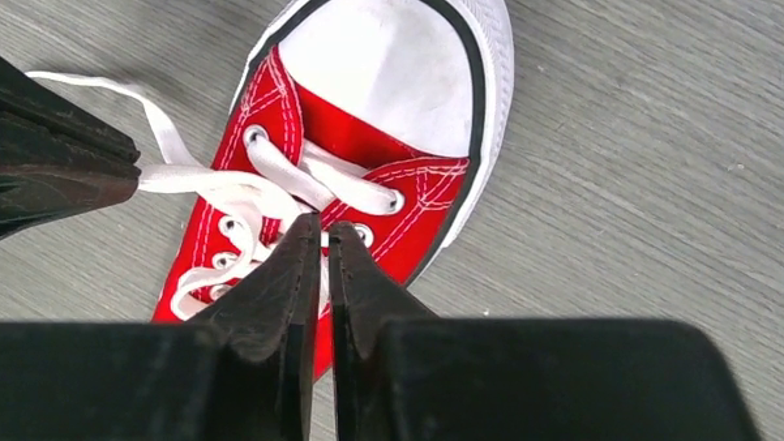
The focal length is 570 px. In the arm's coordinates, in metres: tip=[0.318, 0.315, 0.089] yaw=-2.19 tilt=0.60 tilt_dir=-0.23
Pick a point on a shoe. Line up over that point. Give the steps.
Shoe: at (363, 136)
Spot straight below the gripper: (347, 187)
Gap right in the image ≈ 0.005 m
Gap up in the image ≈ 0.016 m
Image right, in the arm's axes = (cos(yaw), sin(yaw)) = (cos(-2.19), sin(-2.19)) = (-0.580, -0.814)
Image up, in the arm's axes = (-sin(yaw), cos(yaw)) = (0.814, -0.580)
Move = gap right × image right + gap up × image up = 0.005 × (-0.580, -0.814) + 0.016 × (0.814, -0.580) = (0.010, -0.013) m
New position = tip + move = (0.318, 0.315) + (0.010, -0.013) = (0.328, 0.302) m
Length of the move = √(0.010² + (-0.013)²) = 0.016 m
Lined up already (within 0.02 m)? 0.016 < 0.02, so yes
